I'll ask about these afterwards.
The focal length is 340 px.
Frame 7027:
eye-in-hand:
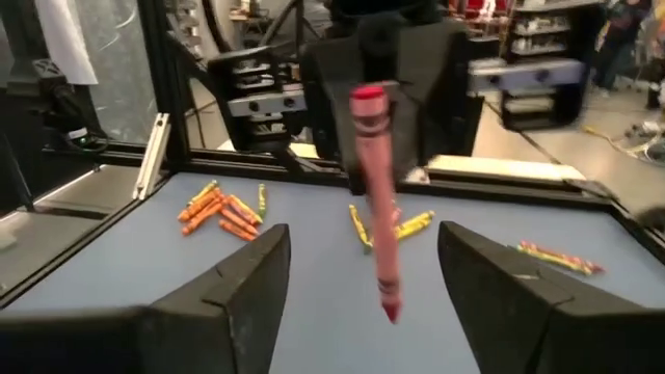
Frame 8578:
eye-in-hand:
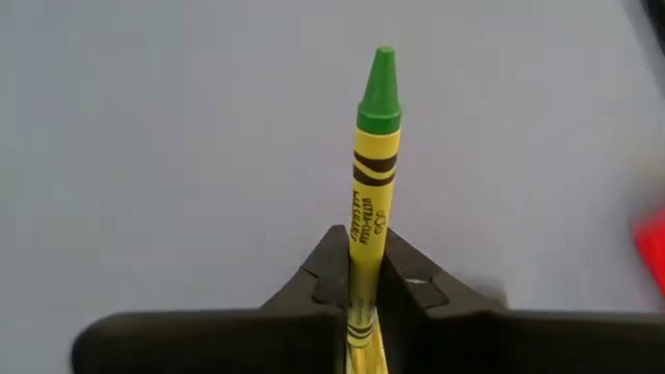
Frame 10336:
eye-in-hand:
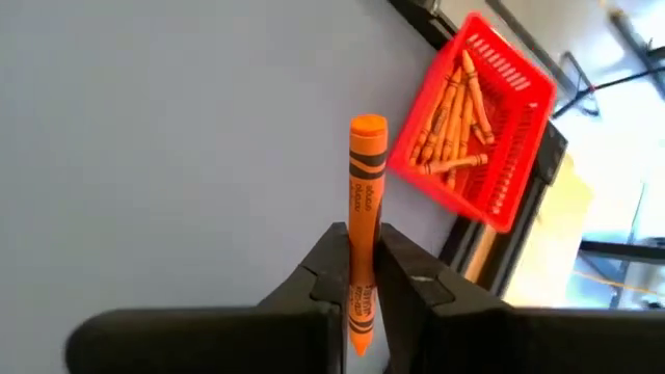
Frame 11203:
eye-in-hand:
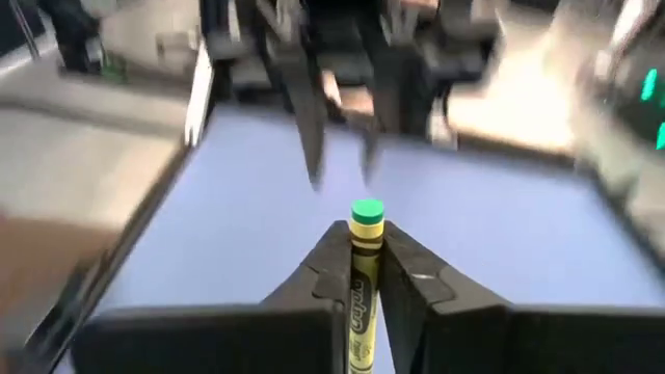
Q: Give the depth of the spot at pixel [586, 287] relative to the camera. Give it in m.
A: About 0.450m.
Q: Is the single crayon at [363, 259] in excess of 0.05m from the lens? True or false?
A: True.
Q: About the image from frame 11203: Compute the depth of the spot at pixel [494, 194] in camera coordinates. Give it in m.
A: About 0.563m.
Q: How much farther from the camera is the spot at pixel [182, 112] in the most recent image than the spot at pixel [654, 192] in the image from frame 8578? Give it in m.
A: 0.260m.
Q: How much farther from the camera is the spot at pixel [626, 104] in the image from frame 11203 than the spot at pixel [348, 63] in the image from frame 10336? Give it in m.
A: 2.638m.
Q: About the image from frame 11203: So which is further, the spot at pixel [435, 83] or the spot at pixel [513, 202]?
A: The spot at pixel [513, 202].
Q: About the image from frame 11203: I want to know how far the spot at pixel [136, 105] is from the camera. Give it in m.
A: About 0.563m.
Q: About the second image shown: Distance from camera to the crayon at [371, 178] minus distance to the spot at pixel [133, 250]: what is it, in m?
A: About -0.145m.
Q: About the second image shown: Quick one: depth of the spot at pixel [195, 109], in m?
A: About 0.231m.
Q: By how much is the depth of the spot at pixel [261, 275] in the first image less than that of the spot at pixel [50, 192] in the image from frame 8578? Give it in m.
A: 0.132m.
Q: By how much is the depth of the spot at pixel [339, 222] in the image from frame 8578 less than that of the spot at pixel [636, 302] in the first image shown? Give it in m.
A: 0.117m.
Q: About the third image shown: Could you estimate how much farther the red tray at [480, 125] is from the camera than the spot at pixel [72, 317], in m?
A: About 0.121m.
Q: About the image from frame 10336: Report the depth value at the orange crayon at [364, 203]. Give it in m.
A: About 0.086m.
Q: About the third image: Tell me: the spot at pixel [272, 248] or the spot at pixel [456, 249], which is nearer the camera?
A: The spot at pixel [272, 248].
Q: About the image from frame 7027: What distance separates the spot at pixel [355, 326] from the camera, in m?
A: About 0.324m.
